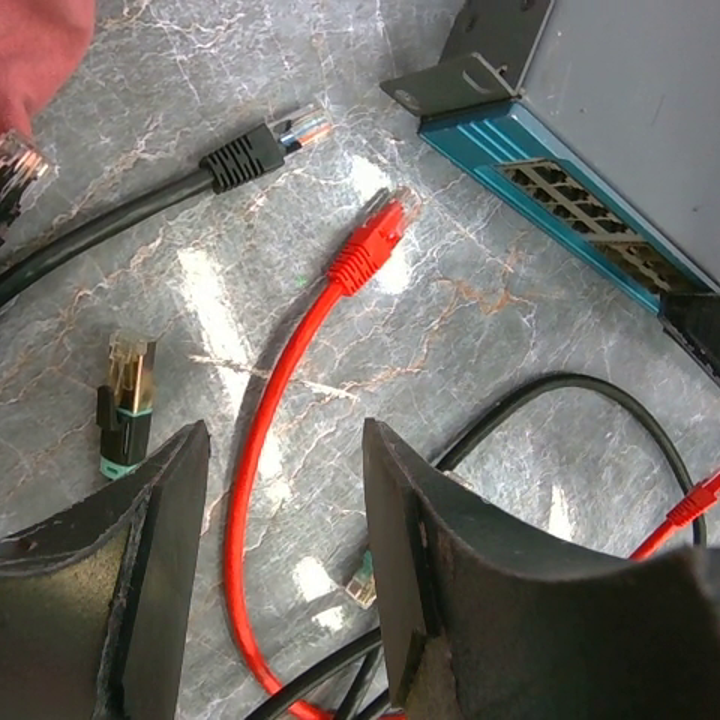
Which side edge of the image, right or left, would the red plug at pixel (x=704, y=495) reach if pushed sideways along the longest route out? Left
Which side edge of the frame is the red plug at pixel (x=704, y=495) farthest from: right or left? Left
